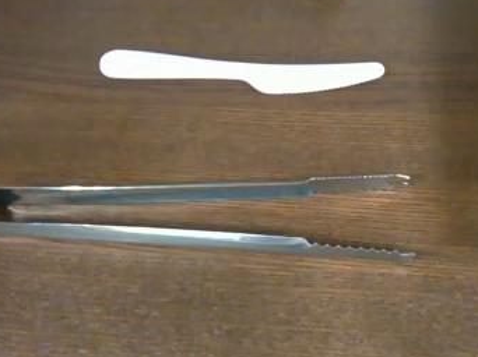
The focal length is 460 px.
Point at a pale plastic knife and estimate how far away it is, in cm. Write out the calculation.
Pixel: (277, 78)
Edge pixels: (99, 67), (371, 80)
Size in the image = sqrt((371 - 99)^2 + (80 - 67)^2) = 272 px
Physical size ≈ 17.2 cm
Distance = focal length * physical size / size in the image = 460 * 17.2 / 272 = 29.1 cm
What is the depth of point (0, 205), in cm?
24.7
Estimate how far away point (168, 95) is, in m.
0.270
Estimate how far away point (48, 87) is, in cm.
28.5
